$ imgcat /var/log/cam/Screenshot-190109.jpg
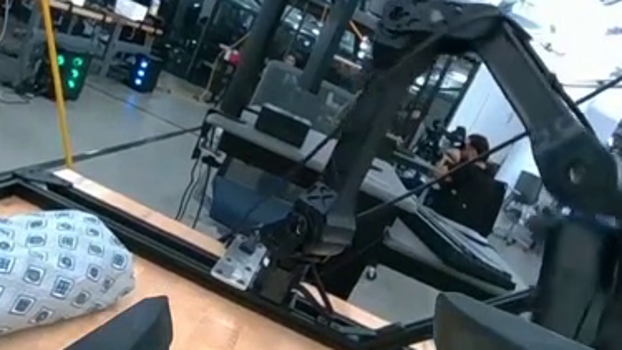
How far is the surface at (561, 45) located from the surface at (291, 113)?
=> Just about 431.2 cm.
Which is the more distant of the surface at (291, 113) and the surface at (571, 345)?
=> The farther one is the surface at (291, 113).
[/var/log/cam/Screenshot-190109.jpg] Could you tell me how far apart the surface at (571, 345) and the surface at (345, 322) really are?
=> That's roughly 66.1 cm.
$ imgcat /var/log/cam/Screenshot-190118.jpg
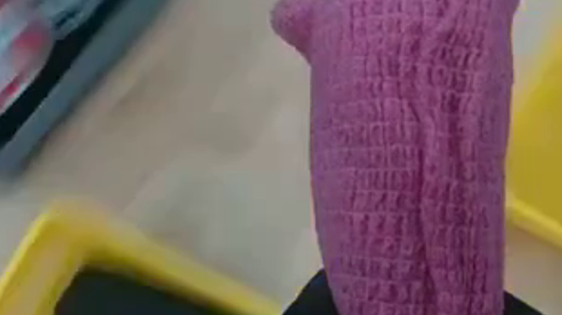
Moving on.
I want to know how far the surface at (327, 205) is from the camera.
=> It's about 8.1 cm away.
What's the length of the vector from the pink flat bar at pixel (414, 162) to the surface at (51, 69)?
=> Looks like 27.4 cm.
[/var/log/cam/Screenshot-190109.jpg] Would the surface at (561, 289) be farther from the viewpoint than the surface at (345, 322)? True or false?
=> False.
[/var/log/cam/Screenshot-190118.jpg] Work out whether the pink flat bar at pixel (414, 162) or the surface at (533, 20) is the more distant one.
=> The more distant is the surface at (533, 20).
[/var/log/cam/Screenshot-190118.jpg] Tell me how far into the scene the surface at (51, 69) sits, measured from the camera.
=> 31.2 cm, roughly.
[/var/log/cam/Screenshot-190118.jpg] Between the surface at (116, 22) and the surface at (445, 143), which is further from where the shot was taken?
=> It's the surface at (116, 22).
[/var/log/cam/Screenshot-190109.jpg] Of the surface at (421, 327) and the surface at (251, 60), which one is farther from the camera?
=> The surface at (251, 60).
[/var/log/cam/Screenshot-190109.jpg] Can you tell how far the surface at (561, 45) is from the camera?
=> That's 478.5 cm.
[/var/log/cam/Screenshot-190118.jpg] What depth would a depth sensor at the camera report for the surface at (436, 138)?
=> Its depth is about 7.6 cm.
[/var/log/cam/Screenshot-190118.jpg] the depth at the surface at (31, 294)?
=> Looks like 27.2 cm.
